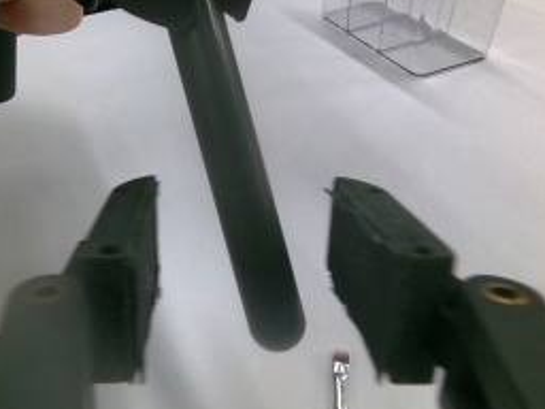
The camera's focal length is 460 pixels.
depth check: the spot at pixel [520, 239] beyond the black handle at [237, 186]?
yes
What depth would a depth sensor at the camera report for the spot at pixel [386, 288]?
7.8 cm
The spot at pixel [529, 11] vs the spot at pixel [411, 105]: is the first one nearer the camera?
no
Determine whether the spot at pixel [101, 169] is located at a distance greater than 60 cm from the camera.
no
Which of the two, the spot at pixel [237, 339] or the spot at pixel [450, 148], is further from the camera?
the spot at pixel [450, 148]
